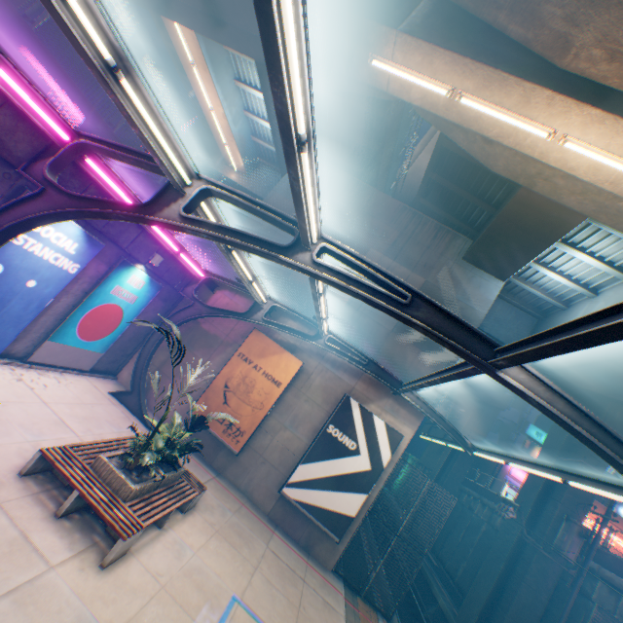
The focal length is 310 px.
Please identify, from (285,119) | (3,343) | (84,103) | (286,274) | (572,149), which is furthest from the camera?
(286,274)

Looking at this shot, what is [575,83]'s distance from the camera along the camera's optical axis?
20.7 ft

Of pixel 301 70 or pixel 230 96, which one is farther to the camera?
pixel 230 96

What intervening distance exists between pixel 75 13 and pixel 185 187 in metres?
2.88

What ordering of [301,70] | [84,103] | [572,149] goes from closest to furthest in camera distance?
[301,70] → [572,149] → [84,103]

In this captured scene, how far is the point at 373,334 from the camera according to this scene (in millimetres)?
13992

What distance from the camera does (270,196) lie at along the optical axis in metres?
16.6

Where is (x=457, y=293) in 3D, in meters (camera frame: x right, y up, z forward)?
(6.67, 0.83, 14.28)

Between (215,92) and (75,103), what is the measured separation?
418 inches

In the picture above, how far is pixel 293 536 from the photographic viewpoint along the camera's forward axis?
11883mm

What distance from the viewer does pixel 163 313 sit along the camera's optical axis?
47.6 feet

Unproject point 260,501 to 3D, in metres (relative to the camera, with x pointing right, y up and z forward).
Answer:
(-2.02, -7.53, 12.32)

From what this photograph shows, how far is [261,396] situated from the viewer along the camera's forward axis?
500 inches

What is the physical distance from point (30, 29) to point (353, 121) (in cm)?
1149

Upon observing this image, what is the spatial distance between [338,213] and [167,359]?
10899mm

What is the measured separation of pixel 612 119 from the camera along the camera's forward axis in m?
6.08

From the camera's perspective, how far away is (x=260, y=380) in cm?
1288

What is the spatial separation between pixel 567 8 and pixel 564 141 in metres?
2.31

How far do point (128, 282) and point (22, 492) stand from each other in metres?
7.26

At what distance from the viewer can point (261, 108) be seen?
17.3 meters

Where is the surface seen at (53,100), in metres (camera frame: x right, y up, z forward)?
(-5.80, 4.73, 7.00)

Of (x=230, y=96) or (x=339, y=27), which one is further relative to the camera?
(x=230, y=96)

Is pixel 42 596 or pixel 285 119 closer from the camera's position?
pixel 285 119
